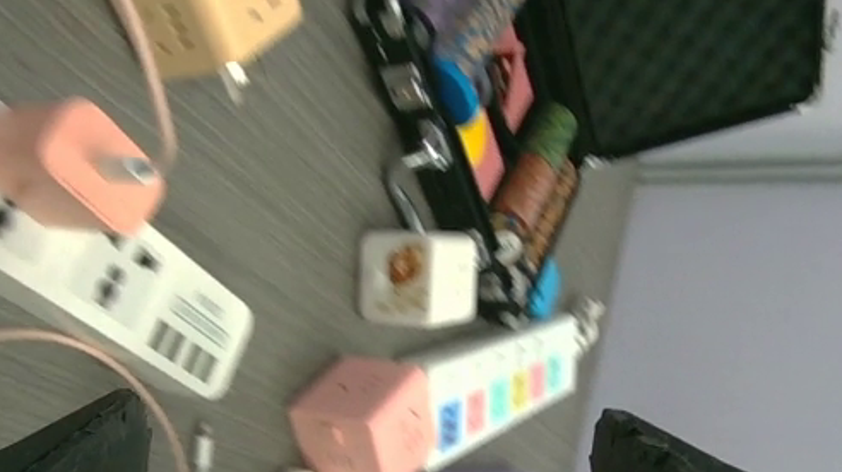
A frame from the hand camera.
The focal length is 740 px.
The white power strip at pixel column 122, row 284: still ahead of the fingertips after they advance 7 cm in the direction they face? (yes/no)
Yes.
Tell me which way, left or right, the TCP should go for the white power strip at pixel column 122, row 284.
Left.
